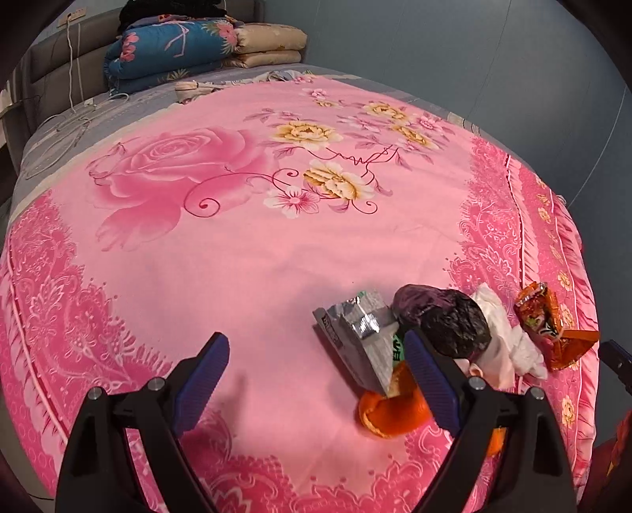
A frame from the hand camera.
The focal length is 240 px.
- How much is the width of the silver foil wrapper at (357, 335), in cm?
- 4.3 cm
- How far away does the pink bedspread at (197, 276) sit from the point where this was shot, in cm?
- 19.0 cm
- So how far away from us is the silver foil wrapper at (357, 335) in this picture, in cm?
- 13.8 cm
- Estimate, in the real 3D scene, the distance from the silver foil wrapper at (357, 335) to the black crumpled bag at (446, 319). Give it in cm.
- 6.4 cm
